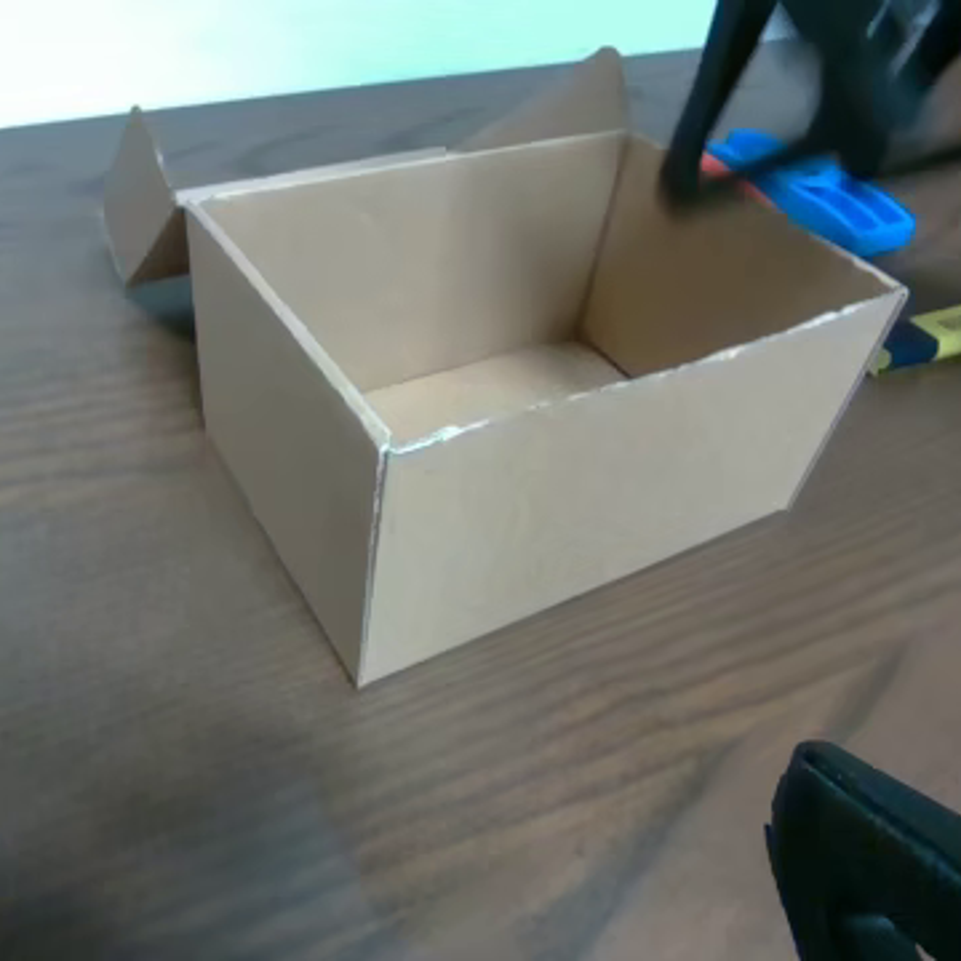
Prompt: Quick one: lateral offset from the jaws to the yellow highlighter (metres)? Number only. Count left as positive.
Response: -0.274

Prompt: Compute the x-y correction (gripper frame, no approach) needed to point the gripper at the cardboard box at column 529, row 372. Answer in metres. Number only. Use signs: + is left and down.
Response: [-0.074, 0.056]

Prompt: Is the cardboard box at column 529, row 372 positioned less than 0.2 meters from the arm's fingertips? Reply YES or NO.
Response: NO

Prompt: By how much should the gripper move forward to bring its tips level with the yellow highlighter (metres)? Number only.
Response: 0.330

